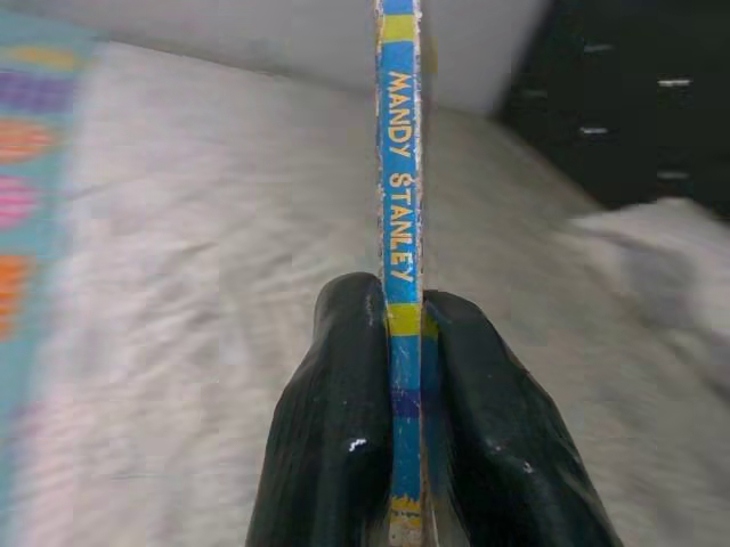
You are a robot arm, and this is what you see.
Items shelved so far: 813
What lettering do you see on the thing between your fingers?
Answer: The name "MANDY STANLEY"
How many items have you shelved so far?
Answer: I have shelved 813 items so far.
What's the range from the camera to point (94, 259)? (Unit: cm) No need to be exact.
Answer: Roughly 57 centimeters from the viewpoint.
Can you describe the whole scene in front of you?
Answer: Your dark gripper is holding a thin book with a blue and yellow spine facing the camera. Behind it is a blurry, wrinkled, pale surface, with a teal item bearing colourful patches on the left. A black piece of furniture with light-coloured handles stands at the upper right, with some whitish material below it.
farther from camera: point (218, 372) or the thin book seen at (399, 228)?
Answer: I'd go with point (218, 372).
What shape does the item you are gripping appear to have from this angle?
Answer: It looks like a long, narrow upright strip.
